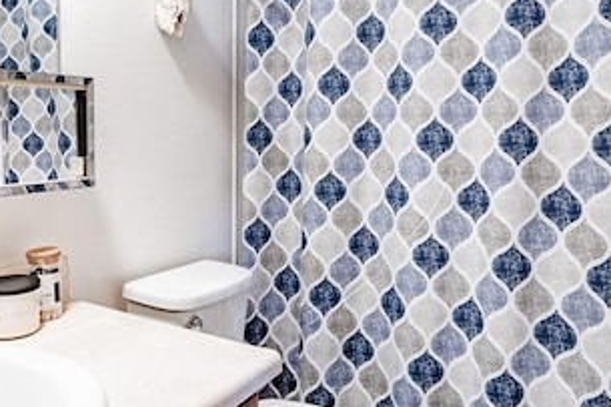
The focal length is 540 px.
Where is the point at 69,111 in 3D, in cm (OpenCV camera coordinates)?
(-54, -21, 115)

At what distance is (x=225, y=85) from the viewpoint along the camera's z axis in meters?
1.73

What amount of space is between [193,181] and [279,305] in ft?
1.58

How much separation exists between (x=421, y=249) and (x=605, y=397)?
501mm

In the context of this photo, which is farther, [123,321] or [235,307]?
[235,307]

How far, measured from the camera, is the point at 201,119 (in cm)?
163

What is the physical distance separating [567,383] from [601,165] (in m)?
0.52

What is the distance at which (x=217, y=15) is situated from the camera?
166cm

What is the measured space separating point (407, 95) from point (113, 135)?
0.79 metres

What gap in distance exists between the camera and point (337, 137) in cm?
159

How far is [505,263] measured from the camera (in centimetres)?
147

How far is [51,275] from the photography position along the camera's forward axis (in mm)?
1039

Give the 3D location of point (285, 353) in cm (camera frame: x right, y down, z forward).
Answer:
(-8, 46, 178)

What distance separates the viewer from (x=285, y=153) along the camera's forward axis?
168 centimetres

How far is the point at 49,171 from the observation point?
1114mm

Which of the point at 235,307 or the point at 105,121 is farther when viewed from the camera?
the point at 235,307

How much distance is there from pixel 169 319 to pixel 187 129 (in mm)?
563

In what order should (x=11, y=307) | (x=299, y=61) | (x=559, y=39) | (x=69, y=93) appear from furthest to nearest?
(x=299, y=61)
(x=559, y=39)
(x=69, y=93)
(x=11, y=307)

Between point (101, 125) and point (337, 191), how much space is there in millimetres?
707

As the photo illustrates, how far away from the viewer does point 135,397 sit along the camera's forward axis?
79 centimetres

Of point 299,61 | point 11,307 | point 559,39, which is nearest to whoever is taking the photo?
point 11,307

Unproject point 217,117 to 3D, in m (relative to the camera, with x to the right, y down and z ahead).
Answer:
(-0.29, -0.28, 1.70)
